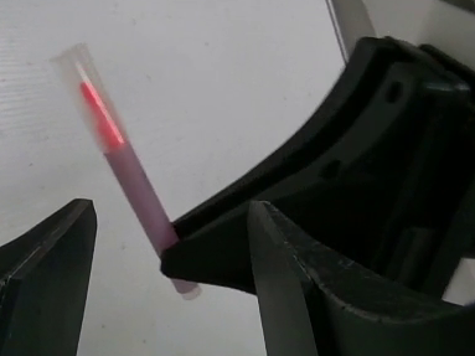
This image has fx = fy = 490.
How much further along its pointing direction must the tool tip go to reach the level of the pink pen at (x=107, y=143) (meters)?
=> I'd say 0.04 m.
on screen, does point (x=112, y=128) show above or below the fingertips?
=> In the frame, point (x=112, y=128) is above the fingertips.
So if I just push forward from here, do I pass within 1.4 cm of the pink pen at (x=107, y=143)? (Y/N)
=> N
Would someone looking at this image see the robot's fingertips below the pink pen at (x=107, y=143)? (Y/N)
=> Y.
